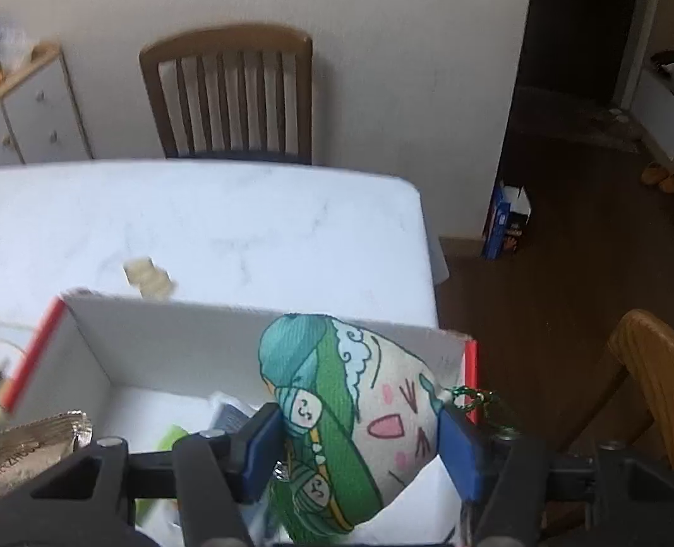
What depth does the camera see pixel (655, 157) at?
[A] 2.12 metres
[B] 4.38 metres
A
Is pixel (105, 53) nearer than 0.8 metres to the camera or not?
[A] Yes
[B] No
B
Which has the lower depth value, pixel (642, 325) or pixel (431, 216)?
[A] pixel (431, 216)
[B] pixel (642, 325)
B
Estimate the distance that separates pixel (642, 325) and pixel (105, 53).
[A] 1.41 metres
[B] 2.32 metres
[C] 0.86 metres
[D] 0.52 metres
A
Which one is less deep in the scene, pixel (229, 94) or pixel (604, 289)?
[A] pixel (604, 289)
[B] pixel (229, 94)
B
